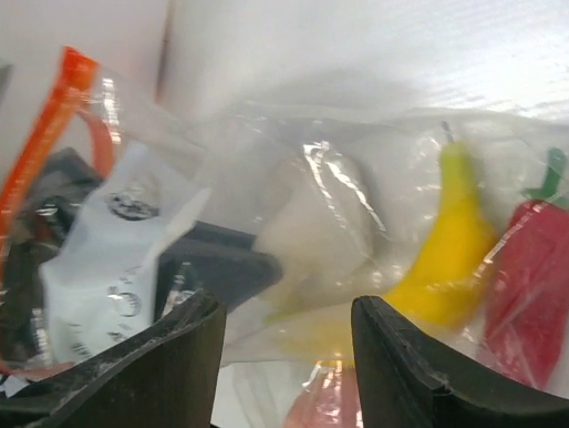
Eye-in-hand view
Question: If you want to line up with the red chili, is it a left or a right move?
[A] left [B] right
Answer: [B]

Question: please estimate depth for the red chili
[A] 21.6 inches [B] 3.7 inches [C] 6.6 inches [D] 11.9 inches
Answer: [C]

